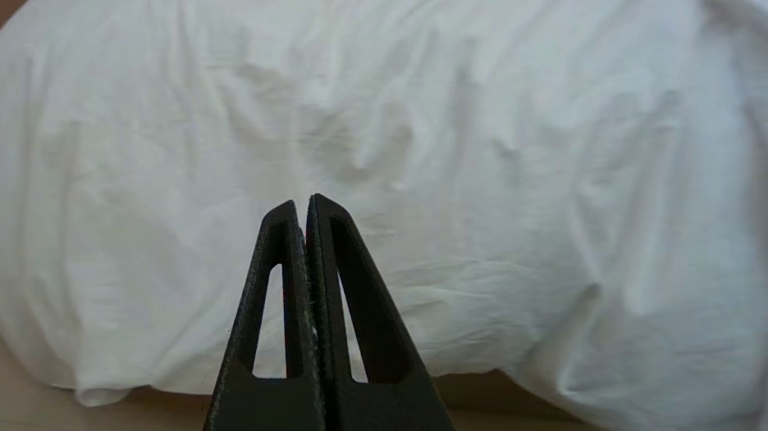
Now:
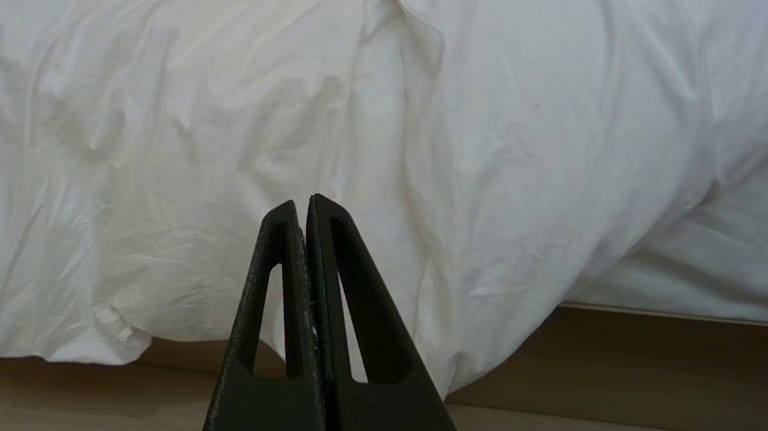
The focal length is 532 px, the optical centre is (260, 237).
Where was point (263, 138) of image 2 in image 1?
[592, 159]
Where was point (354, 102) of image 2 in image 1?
[687, 118]
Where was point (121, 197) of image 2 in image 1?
[407, 224]
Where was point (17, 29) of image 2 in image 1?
[266, 33]
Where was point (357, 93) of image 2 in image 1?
[690, 109]
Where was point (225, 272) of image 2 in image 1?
[529, 306]
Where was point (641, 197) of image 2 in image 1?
out of view
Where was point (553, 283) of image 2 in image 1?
out of view
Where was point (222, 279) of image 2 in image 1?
[523, 313]
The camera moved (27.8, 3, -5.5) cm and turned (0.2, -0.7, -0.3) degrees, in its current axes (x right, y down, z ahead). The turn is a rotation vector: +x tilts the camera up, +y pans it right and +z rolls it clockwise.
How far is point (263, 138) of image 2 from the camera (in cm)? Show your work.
Same point in image 1: (592, 159)
Lens distortion: small
Corrected for the turn = (592, 159) rotated by (-0.2, 0.7, 0.3) degrees = (601, 162)
Shift in x = 601 − 263 = 338 px
Pixels from centre = 601 − 260 = 341 px
Depth = (focal length × move right − pixels from centre × move ahead) ÷ shift = (532 × 27.8 − 341 × (-5.5)) ÷ 338 = (14789.6 − (-1875.5)) ÷ 338 = 16665.1 ÷ 338 = 49.3 cm
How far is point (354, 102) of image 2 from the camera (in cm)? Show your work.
Same point in image 1: (687, 118)
Lens distortion: small
Corrected for the turn = (687, 118) rotated by (-0.2, 0.7, 0.3) degrees = (698, 121)
Shift in x = 698 − 354 = 344 px
Pixels from centre = 698 − 260 = 438 px
Depth = (focal length × move right − pixels from centre × move ahead) ÷ shift = (532 × 27.8 − 438 × (-5.5)) ÷ 344 = (14789.6 − (-2409)) ÷ 344 = 17198.6 ÷ 344 = 50.0 cm
